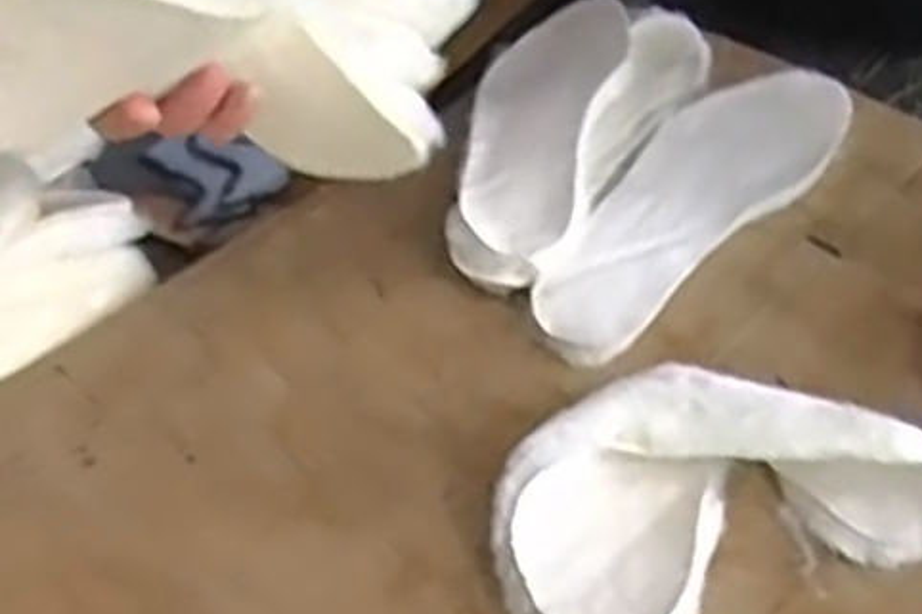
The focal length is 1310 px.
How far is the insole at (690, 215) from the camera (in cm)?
79.1
